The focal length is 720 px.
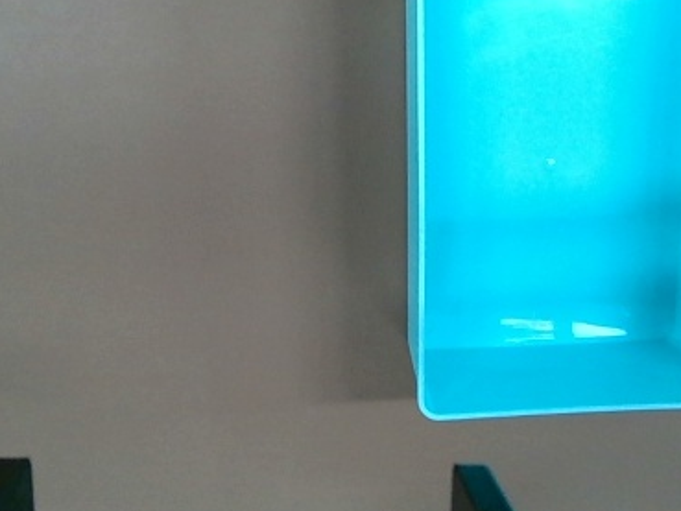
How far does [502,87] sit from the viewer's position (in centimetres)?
54.3

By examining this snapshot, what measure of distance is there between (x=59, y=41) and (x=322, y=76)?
0.648ft

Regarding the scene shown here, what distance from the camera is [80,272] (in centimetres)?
55.6

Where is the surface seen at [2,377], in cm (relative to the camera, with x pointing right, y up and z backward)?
(-27.7, -10.0, -57.3)

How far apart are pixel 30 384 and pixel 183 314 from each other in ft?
0.464

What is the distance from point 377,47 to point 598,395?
0.296m

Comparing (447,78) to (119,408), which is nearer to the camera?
(447,78)

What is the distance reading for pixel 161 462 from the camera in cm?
60.2

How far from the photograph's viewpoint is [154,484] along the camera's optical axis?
60.7cm

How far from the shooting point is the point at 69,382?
1.898 feet

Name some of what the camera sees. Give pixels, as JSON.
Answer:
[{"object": "turquoise bin", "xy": [412, 178]}]

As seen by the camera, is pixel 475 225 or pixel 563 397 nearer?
pixel 563 397

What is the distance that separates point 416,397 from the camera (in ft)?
1.982

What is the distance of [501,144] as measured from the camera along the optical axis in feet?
1.819

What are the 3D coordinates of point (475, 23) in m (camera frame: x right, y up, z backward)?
(0.100, 0.173, -0.529)

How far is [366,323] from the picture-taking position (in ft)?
1.917

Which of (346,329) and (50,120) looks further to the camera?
(346,329)

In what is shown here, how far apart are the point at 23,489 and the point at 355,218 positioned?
0.432 m
